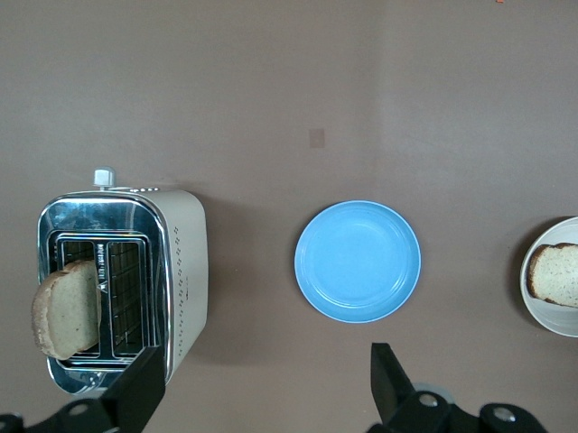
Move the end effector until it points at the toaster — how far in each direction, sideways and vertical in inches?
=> 6.1 inches to the left, 1.0 inches up
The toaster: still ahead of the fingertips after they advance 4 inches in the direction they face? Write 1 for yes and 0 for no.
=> 1
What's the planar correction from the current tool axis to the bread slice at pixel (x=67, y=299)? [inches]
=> 9.3 inches to the left, 1.7 inches down
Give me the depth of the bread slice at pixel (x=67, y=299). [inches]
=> ~14.9 inches
